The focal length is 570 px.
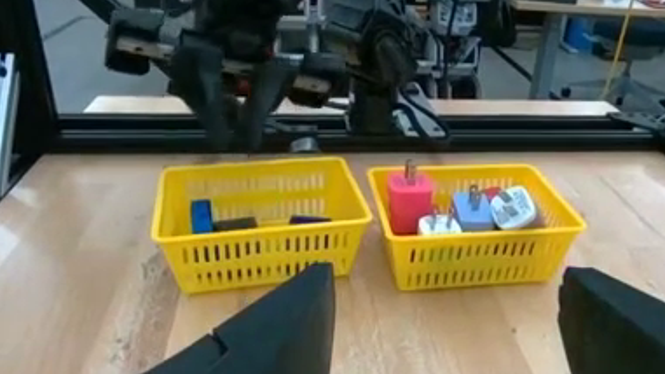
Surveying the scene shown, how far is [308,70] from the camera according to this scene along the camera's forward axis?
484 millimetres

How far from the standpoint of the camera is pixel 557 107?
78.7cm

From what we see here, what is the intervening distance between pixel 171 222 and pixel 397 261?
17.3 centimetres

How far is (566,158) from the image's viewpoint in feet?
2.09

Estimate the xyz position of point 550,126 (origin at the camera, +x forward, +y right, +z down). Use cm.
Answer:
(68.8, 27.5, -7.6)

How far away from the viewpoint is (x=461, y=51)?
2149mm

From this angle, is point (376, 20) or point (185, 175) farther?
point (376, 20)

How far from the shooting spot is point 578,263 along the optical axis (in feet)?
1.49

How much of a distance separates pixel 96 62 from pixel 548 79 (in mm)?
2334

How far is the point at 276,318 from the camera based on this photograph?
81 millimetres

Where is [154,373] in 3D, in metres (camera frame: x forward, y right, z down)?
(0.067, -0.020, 0.021)

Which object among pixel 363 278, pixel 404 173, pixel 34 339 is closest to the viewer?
pixel 34 339

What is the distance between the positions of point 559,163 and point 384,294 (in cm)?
32.2

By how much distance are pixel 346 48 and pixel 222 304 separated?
30.4 cm

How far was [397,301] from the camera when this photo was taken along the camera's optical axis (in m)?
0.41

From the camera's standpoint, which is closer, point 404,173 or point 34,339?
point 34,339

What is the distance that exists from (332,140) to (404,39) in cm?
13.4

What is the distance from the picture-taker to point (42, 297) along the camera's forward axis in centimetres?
41.8

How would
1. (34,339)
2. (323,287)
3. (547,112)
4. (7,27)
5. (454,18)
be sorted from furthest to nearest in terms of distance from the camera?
1. (454,18)
2. (547,112)
3. (7,27)
4. (34,339)
5. (323,287)

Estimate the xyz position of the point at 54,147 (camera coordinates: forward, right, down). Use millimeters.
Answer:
(623, -288, -41)

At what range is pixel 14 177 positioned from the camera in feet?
1.90

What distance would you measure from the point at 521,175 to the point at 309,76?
0.20 meters

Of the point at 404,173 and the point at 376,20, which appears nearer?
the point at 404,173
